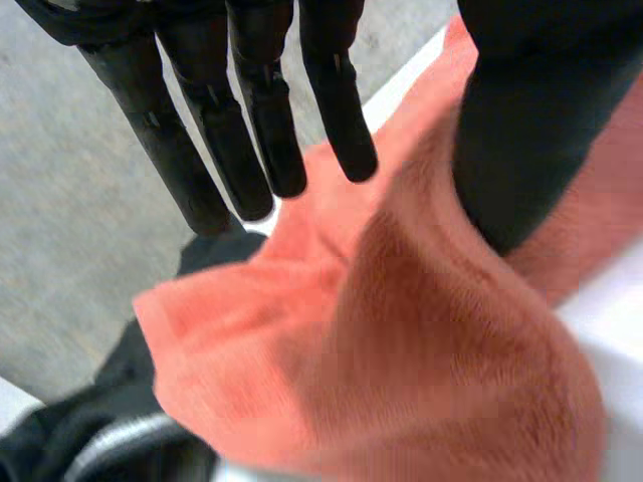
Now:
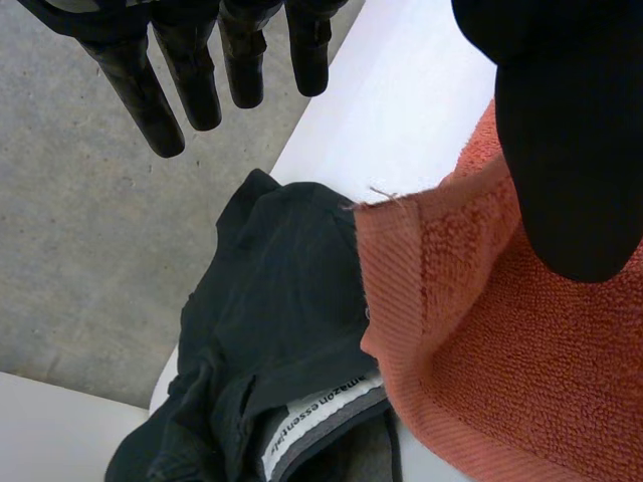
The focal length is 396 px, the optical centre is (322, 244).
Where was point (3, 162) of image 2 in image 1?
[10, 149]
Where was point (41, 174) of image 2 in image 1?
[40, 168]
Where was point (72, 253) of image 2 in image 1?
[44, 244]
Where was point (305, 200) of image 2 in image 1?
[250, 247]
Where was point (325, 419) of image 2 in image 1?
[135, 431]
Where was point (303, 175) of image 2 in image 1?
[268, 226]
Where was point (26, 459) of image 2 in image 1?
out of view
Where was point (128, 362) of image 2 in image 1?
[61, 360]
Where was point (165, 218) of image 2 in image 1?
[139, 234]
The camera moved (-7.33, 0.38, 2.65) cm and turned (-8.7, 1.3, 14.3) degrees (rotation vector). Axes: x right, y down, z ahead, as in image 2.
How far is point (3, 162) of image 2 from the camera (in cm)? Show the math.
In image 1: (10, 149)
Lens distortion: small
With the camera's turn undone = (10, 149) rotated by (8.7, -1.3, -14.3) degrees = (-38, 168)
Disparity in x = -38 − 3 = -41 px
Pixels from centre = -38 − 322 = -360 px
Depth = (focal length × move right − pixels from centre × move ahead) / disparity = (396 × (-7.33) − (-360) × 2.65) / (-41) = (-2902.68 − (-954)) / (-41) = -1948.68 / (-41) = 47.5 cm
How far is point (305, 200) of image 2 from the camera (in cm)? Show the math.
In image 1: (250, 247)
Lens distortion: small
With the camera's turn undone = (250, 247) rotated by (8.7, -1.3, -14.3) degrees = (236, 206)
Disparity in x = 236 − 305 = -69 px
Pixels from centre = 236 − 322 = -86 px
Depth = (focal length × move right − pixels from centre × move ahead) / disparity = (396 × (-7.33) − (-86) × 2.65) / (-69) = (-2902.68 − (-227.9)) / (-69) = -2674.78 / (-69) = 38.8 cm
